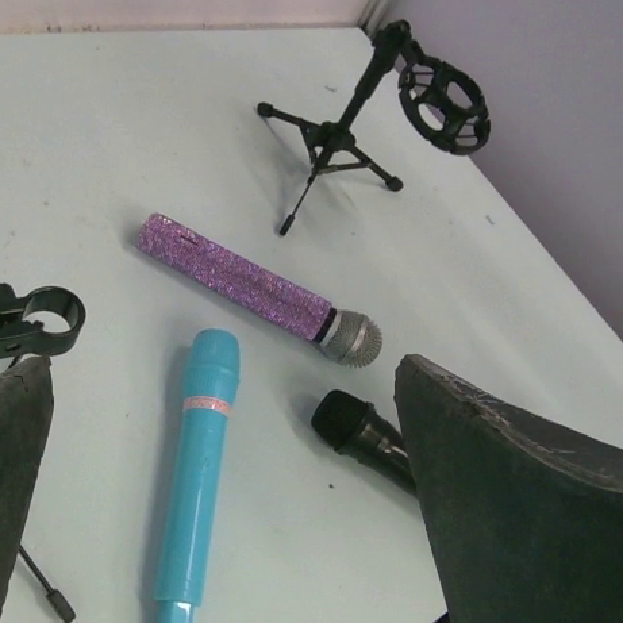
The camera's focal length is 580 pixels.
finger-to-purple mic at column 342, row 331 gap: 0.372 meters
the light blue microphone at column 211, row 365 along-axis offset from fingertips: 0.168 meters
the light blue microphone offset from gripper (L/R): left 0.012 meters
